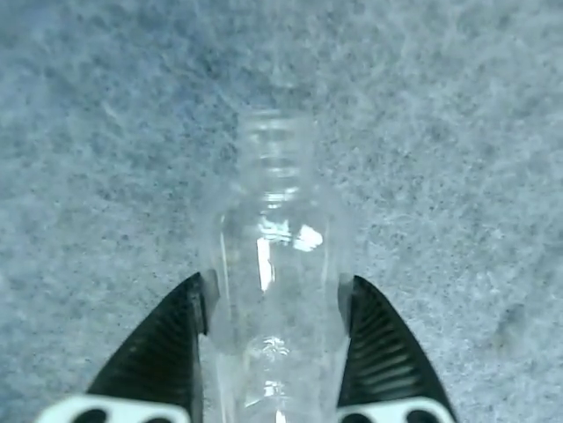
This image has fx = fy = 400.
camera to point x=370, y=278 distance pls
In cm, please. 15.7 cm
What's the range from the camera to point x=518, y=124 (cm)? 14.0 cm
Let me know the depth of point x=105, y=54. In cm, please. 12.3 cm
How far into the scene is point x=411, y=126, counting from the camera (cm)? 13.7 cm
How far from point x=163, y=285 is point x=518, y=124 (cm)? 14.2 cm
